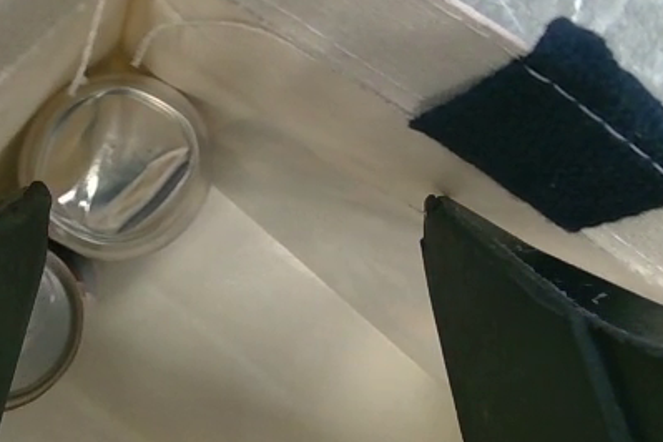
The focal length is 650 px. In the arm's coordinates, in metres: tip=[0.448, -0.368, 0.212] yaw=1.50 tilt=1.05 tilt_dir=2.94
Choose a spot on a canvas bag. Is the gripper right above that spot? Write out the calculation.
Canvas bag: pixel (256, 378)
Where the gripper would land: (207, 211)
Error right in the image ~ 0.048 m
Error up in the image ~ -0.080 m
Image right, in the arm's axes = (cos(yaw), sin(yaw)) = (cos(1.50), sin(1.50)) = (0.071, 0.997)
Image up, in the arm's axes = (-sin(yaw), cos(yaw)) = (-0.997, 0.071)
Move = error right * image right + error up * image up = 0.048 * (0.071, 0.997) + (-0.080) * (-0.997, 0.071) = (0.083, 0.042) m
Target = tip + move = (0.448, -0.368) + (0.083, 0.042) = (0.531, -0.326) m
Length of the move = sqrt(0.083**2 + 0.042**2) = 0.093 m
Lined up (within 0.02 m)? 0.093 >= 0.02, so no
